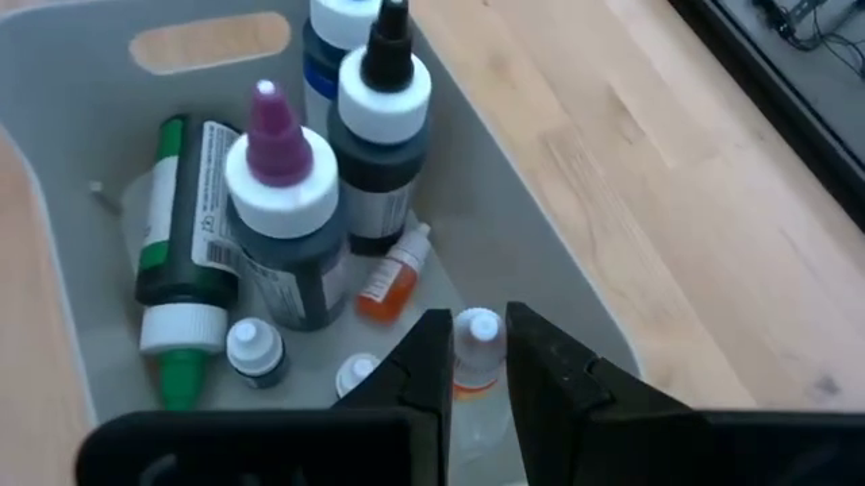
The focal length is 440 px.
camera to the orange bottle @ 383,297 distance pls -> 7.0 in
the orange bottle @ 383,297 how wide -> 0.7 in
